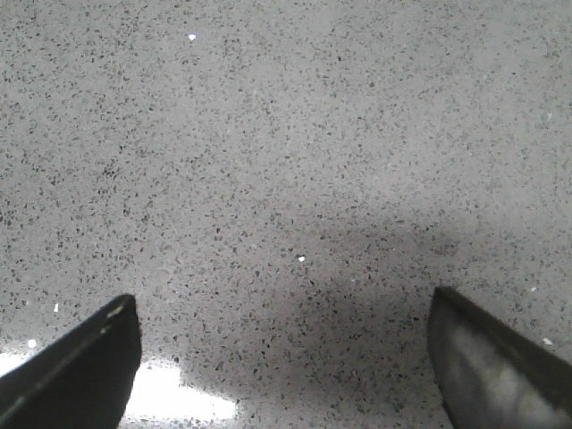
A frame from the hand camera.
Which one is deeper in the image, the point at column 442, row 360 or the point at column 225, row 378? point at column 225, row 378
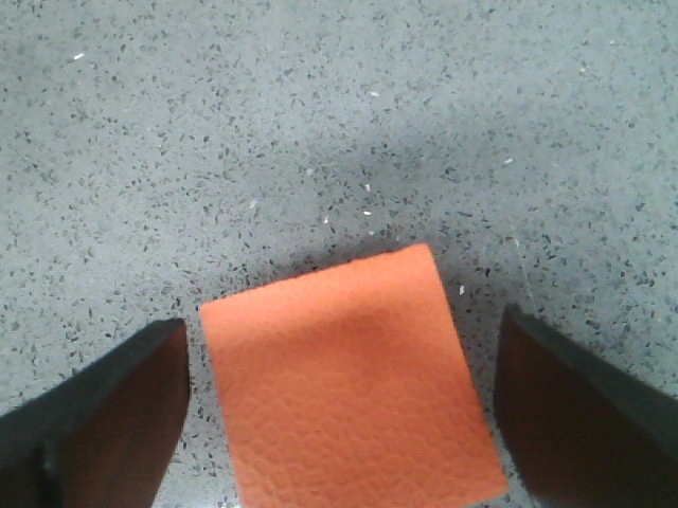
Which one is deeper in the image, the point at column 125, row 469 or the point at column 200, row 195? point at column 200, row 195
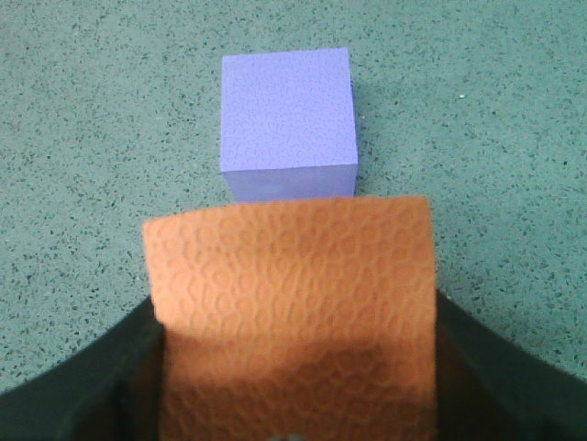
Which one is deeper in the image, the point at column 197, row 57 or the point at column 107, row 251? point at column 197, row 57
